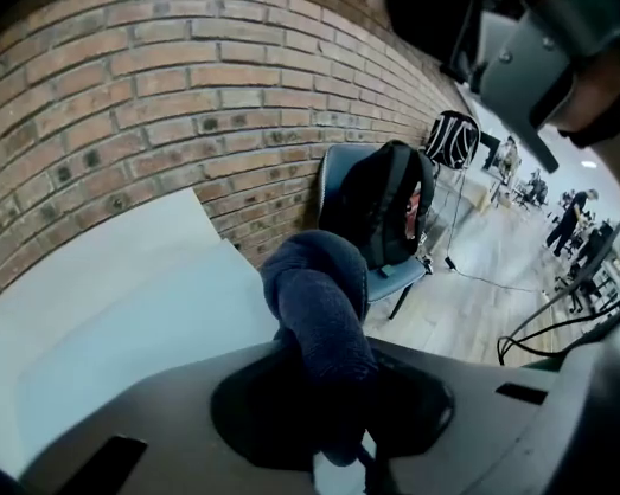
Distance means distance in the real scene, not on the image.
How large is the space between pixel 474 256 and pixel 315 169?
1914 mm

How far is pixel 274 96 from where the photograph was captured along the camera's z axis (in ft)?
1.360

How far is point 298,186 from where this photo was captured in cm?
66.6

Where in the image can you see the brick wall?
(178, 94)

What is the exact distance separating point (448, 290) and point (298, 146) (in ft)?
4.678

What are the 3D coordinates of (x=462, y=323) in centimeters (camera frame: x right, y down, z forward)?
(106.9, 53.8, 94.5)

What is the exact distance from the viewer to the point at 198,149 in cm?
38.4

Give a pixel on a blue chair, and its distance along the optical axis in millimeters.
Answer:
[396,276], 679 millimeters

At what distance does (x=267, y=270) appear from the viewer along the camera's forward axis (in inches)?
4.42

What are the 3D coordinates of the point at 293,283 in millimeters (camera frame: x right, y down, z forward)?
(-9, 20, 96)

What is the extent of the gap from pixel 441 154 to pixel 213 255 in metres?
1.427

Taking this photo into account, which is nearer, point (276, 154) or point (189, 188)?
point (189, 188)

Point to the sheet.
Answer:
[165,329]

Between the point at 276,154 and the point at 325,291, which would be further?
the point at 276,154

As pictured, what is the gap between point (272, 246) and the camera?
75.9 centimetres

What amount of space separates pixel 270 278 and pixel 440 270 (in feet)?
5.326

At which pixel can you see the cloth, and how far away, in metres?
(321,300), 0.085 metres

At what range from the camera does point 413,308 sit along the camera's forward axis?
1.033 metres

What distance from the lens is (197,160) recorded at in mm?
397

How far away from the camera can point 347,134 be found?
66.1 cm

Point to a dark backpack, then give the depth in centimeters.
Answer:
[387, 205], 49.6 centimeters
